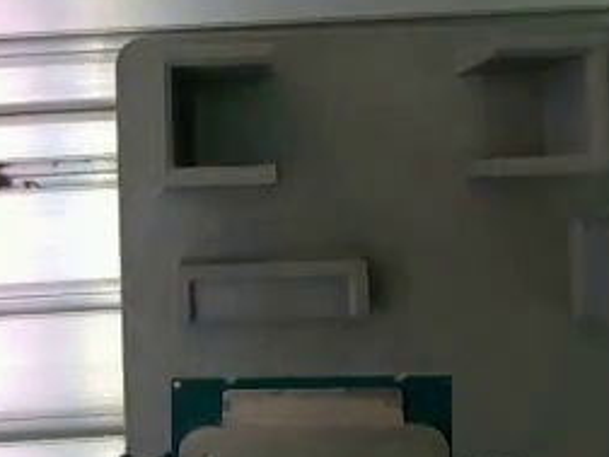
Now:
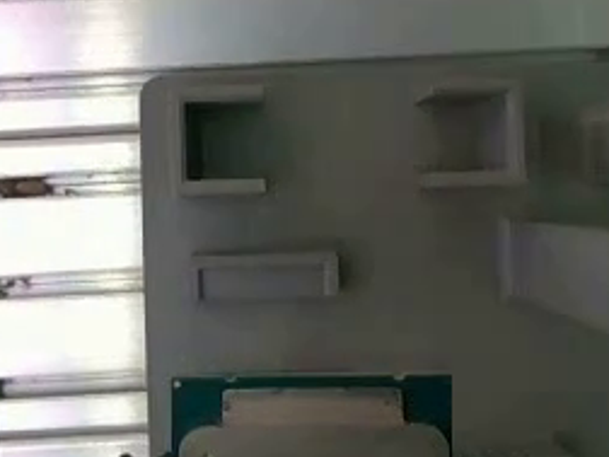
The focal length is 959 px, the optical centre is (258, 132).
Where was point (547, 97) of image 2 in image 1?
out of view
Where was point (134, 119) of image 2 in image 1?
[110, 92]
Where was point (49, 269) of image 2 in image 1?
[4, 281]
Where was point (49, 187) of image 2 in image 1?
[4, 178]
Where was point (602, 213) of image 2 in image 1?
out of view
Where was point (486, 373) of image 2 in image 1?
[553, 412]
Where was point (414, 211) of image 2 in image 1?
[462, 208]
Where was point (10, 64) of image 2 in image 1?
out of view
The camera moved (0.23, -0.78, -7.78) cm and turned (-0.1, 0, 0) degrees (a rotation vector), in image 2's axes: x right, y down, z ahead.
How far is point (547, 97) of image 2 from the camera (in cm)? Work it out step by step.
In image 1: out of view, so can't triangulate
Depth by eye ≈ 38.4 cm
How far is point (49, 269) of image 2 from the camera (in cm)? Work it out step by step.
In image 1: (4, 281)
Lens distortion: small
Without the rotation = (4, 281) rotated by (0.1, 0, 0) degrees = (4, 279)
Parallax in x = 4 − 49 = -45 px
Pixels from centre = 4 − 258 = -254 px
Depth = (focal length × move right − pixels from centre × move ahead) ÷ parallax = (959 × 0.23 − (-254) × (-7.78)) ÷ (-45) = (220.57 − 1976.12) ÷ (-45) = -1755.55 ÷ (-45) = 39.0 cm
